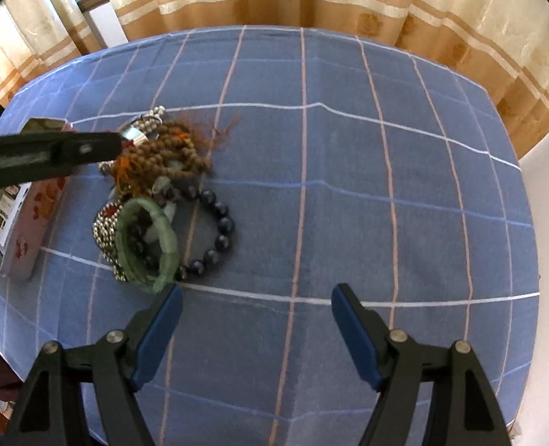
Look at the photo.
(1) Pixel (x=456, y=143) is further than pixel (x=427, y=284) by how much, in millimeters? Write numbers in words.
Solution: Fifty millimetres.
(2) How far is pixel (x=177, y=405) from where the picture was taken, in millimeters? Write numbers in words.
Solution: One hundred forty-five millimetres.
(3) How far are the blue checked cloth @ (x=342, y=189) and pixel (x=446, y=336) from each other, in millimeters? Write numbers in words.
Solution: One hundred sixty-eight millimetres.
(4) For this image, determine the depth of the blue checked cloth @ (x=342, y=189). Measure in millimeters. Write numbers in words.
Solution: Two hundred six millimetres.
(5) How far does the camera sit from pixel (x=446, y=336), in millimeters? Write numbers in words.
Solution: One hundred sixty-three millimetres.
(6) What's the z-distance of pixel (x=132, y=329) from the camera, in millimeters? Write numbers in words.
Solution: Sixty-eight millimetres.
